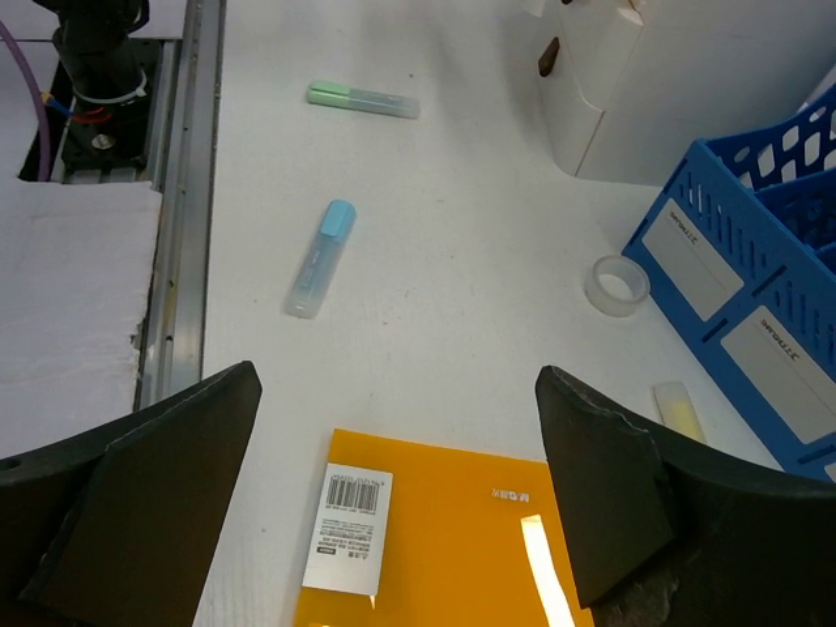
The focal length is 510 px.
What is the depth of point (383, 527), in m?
0.307
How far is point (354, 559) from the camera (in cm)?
29.4
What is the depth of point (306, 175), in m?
0.478
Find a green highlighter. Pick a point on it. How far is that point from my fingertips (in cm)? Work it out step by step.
Where the fingertips would meet: pixel (396, 378), depth ≈ 14.9 cm
Green highlighter: pixel (323, 92), depth ≈ 52.9 cm
Ahead = object depth − fingertip depth = 52.9 − 14.9 = 38.0 cm
Right of the fingertips ≈ -9.3 cm
Down from the fingertips ≈ -25.5 cm
Distance = √(ahead² + right² + down²) = √(38.0² + (-9.3)² + (-25.5)²) = 46.7 cm
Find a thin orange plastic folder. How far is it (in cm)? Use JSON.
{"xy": [474, 545], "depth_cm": 31.2}
